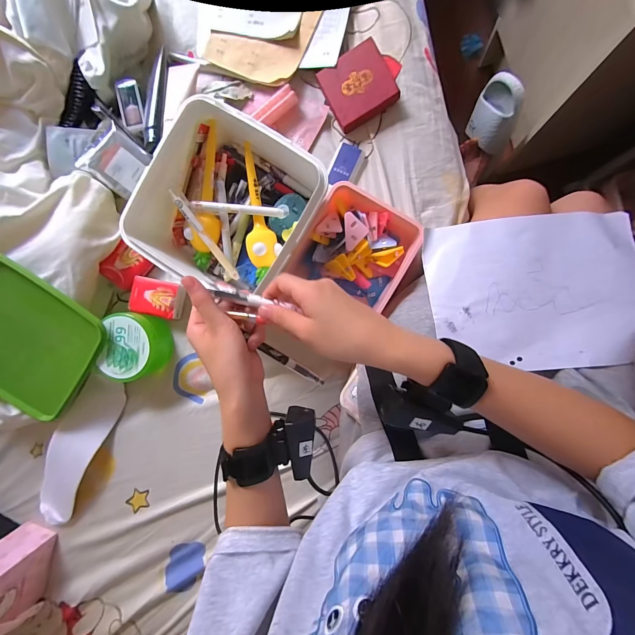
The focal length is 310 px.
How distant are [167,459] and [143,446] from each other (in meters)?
0.043

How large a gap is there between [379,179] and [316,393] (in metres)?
0.333

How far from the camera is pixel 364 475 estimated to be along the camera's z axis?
1.059ft

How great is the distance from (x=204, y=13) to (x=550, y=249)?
0.591m

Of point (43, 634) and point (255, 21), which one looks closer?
point (255, 21)

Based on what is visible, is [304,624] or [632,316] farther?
[632,316]

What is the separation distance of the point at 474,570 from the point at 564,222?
0.405 metres

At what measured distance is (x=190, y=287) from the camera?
0.291 meters

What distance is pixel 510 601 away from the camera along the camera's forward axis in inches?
6.91

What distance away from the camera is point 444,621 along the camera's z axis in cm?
17.0

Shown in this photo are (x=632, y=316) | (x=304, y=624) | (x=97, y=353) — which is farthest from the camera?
(x=97, y=353)

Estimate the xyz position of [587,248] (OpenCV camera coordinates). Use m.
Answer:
(0.333, -0.085, 0.387)

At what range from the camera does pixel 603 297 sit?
0.373 metres

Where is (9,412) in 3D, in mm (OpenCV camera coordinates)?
(-455, 140, 462)

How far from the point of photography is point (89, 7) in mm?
438

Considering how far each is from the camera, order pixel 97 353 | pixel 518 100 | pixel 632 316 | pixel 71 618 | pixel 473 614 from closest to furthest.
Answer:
pixel 473 614 → pixel 632 316 → pixel 97 353 → pixel 71 618 → pixel 518 100

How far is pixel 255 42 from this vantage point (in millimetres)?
452

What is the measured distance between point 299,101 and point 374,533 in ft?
1.759

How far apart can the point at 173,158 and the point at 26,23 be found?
0.992 feet

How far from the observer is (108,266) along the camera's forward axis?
0.460 metres

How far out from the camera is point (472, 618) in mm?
171

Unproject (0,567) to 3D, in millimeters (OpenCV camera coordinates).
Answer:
(-457, 360, 450)

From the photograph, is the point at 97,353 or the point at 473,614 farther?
the point at 97,353
